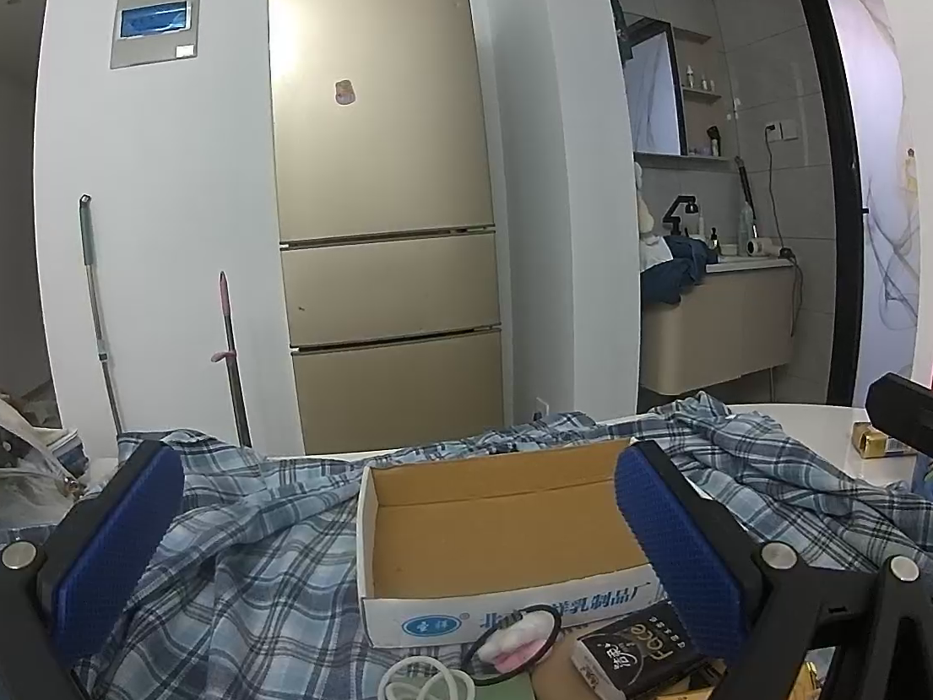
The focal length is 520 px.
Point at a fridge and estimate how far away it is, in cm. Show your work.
Location: (375, 83)
Opposite edges: (277, 199), (489, 181)
Span in the image = sqrt((489 - 277)^2 + (199 - 181)^2) = 213 px
True span: about 51.8 cm
Distance = focal length * true span / span in the image = 520 * 51.8 / 213 = 126.5 cm
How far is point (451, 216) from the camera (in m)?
1.253
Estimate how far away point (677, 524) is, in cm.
7.7
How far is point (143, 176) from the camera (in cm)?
157.4
